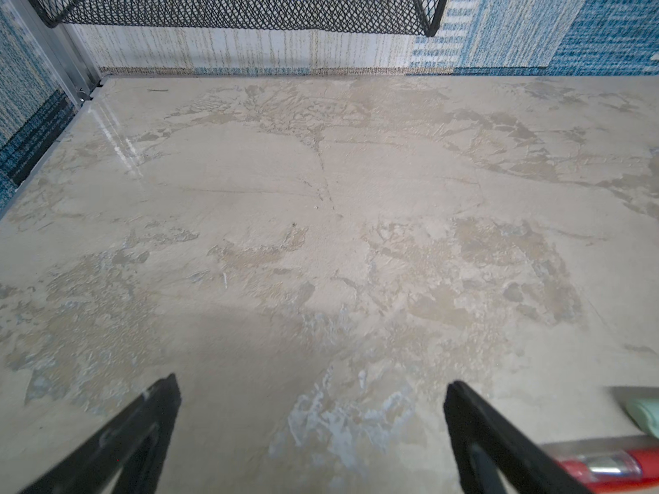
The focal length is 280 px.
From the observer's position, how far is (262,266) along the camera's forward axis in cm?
19.3

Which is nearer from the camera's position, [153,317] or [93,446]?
[93,446]

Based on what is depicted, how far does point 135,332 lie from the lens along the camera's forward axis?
163mm

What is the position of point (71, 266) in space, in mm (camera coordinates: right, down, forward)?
(-181, 13, 183)

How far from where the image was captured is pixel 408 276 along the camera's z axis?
0.198 m

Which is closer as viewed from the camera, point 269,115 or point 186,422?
point 186,422

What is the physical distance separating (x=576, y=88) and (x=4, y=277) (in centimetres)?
58.5

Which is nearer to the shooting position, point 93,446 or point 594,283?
point 93,446

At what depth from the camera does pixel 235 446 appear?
139 mm

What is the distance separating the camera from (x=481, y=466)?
8.1cm

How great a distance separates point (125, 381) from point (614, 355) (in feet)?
0.931

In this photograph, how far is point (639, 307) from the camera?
0.197m

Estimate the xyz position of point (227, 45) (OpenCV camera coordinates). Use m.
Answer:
(-0.129, -0.239, 0.335)

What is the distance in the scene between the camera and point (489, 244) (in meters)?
0.217

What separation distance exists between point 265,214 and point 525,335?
0.629ft

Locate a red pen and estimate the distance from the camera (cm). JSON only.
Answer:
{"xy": [632, 464], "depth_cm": 14.3}

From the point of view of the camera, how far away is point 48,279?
0.177 meters

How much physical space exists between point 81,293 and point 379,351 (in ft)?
0.641
